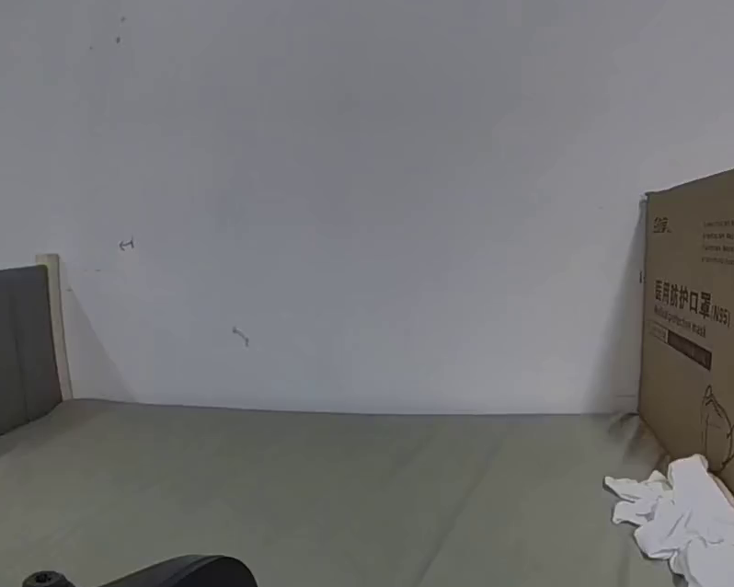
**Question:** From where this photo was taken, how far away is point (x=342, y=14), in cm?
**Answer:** That's 112.8 cm.

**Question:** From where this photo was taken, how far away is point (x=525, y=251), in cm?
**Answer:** That's 107.8 cm.

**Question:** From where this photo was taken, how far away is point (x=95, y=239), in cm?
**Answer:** That's 133.5 cm.

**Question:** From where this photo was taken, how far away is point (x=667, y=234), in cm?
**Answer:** That's 86.1 cm.

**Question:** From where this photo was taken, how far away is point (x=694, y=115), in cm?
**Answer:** That's 95.0 cm.

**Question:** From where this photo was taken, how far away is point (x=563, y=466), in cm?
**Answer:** That's 79.9 cm.

